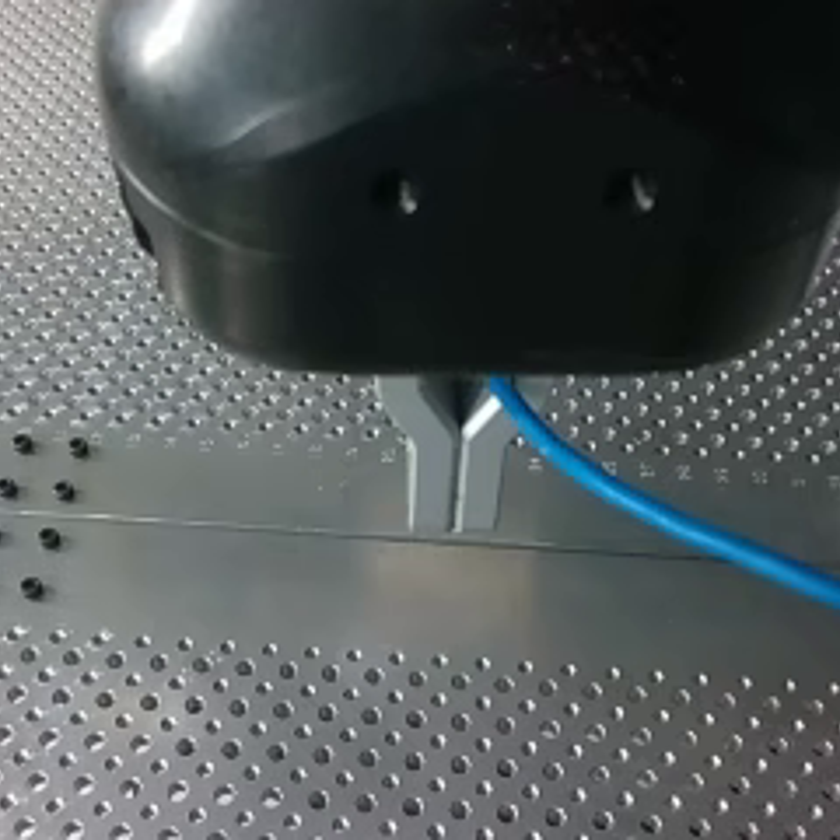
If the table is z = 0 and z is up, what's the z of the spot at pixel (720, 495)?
0.0 inches.
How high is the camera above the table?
17.2 inches.
